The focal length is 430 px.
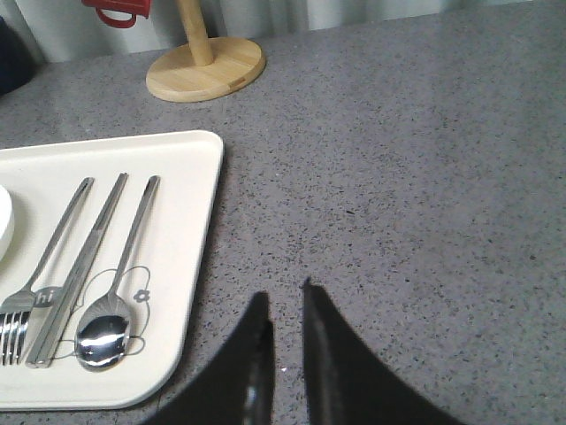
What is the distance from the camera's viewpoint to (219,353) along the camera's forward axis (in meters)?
0.083

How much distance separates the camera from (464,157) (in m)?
0.369

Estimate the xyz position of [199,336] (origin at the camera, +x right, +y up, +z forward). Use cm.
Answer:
(-5.2, -8.6, 28.0)

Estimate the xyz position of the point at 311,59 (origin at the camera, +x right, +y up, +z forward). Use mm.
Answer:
(39, 175, 536)

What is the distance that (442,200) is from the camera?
0.336 m

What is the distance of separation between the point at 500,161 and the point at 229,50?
1.163 ft

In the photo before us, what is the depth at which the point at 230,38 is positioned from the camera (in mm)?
584

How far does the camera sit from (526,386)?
232 millimetres

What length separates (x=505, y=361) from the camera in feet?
0.795

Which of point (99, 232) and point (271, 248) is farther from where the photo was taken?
point (99, 232)

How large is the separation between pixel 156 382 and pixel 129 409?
25 mm

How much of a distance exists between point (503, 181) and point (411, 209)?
3.00 inches

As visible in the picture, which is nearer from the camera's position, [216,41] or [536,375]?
[536,375]

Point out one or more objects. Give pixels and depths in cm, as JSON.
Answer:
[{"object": "tray", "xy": [190, 266], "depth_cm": 30.8}]

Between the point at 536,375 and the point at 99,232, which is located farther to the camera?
the point at 99,232

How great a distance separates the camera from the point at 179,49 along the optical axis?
0.583m

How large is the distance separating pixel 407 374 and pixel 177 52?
48.8 cm

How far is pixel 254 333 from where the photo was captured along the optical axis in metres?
0.089
